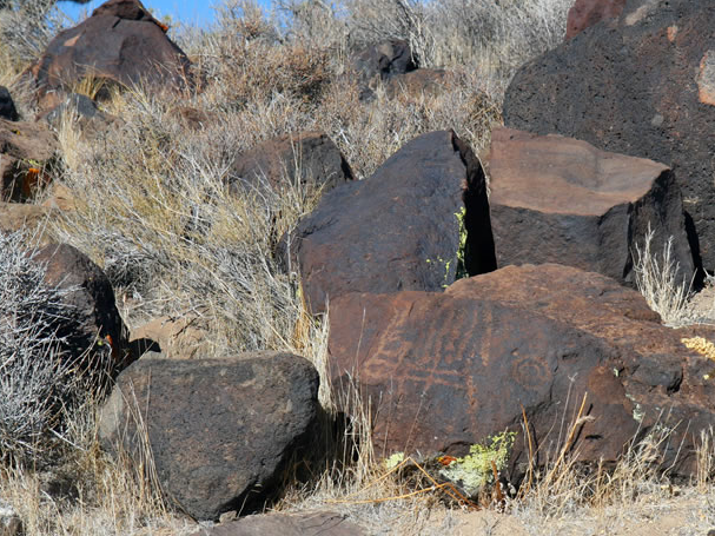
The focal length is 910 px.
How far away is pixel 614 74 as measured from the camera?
6012mm

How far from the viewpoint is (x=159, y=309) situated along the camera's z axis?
592 cm

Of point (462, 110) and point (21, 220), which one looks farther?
point (462, 110)

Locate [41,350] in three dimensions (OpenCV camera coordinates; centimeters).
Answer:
(-146, 38, 426)

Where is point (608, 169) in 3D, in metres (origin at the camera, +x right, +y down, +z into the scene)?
(1.52, -0.60, 5.50)

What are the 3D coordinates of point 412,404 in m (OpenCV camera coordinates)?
(0.22, 0.54, 3.61)

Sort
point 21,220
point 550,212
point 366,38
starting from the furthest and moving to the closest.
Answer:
point 366,38 > point 21,220 > point 550,212

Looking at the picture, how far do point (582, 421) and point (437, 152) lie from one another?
2473 mm

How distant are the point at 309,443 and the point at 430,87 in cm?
636

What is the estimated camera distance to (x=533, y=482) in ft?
11.7

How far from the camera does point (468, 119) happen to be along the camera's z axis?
8021 mm

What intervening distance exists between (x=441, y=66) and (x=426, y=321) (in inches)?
316

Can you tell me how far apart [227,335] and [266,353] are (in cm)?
153

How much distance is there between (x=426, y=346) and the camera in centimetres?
372

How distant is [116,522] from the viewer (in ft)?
11.8

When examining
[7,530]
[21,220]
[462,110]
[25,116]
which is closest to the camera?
[7,530]

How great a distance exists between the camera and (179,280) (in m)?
5.89

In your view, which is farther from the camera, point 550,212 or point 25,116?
point 25,116

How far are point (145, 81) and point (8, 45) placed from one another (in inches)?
154

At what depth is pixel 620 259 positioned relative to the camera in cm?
494

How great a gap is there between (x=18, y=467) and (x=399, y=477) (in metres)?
1.60

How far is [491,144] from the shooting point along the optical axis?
582 cm

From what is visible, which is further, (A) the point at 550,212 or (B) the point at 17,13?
(B) the point at 17,13
